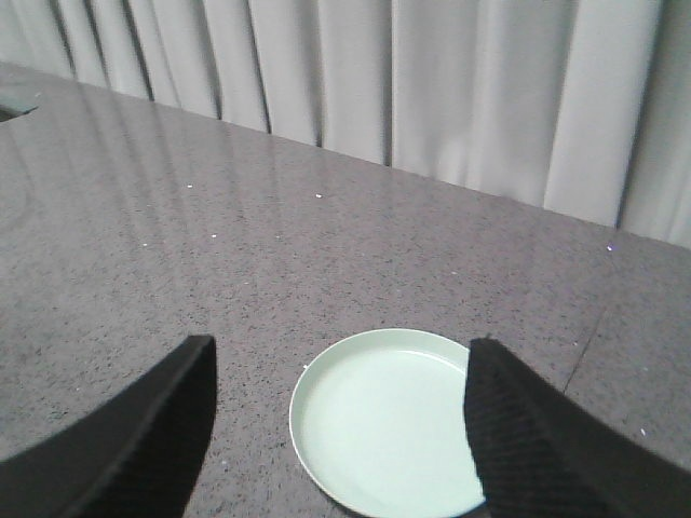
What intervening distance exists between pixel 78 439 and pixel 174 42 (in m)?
1.087

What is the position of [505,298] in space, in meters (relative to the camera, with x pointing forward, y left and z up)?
(0.589, -0.176, -0.064)

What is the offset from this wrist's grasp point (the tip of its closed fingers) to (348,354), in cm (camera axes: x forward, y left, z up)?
(39.5, -0.3, -8.0)

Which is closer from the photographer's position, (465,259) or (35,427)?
(35,427)

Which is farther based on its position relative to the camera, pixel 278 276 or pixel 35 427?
pixel 278 276

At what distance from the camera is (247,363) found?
1.691 ft

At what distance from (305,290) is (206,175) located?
14.19 inches

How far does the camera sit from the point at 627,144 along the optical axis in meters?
0.632

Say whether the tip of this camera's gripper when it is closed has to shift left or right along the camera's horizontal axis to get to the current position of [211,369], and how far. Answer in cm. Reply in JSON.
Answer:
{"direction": "left", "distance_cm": 2.7}

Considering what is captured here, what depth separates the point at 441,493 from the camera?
1.304 feet

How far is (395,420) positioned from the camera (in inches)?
17.93

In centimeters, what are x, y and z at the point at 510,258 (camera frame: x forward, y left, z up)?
(65.0, -20.0, -2.2)

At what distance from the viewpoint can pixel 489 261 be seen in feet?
2.123

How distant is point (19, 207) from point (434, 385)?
67.3 cm

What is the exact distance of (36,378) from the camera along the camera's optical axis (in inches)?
20.00

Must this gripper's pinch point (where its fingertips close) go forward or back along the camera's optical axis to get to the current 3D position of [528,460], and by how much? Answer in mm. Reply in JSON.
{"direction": "back", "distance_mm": 34}

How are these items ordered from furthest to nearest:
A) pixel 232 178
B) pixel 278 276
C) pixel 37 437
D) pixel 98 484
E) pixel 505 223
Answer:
pixel 232 178 > pixel 505 223 > pixel 278 276 > pixel 37 437 > pixel 98 484

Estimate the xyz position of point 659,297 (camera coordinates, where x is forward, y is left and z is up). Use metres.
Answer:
(0.585, -0.340, -0.062)

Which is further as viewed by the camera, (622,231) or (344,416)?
(622,231)

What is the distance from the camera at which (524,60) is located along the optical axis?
26.28 inches

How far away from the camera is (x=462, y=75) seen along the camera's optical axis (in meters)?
0.736

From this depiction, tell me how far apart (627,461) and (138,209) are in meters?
0.789

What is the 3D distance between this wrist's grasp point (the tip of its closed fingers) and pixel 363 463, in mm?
335

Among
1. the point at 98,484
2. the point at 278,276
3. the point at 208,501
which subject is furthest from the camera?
the point at 278,276

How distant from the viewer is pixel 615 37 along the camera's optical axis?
0.594 metres

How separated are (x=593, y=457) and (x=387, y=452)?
383 millimetres

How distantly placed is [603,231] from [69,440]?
0.720 metres
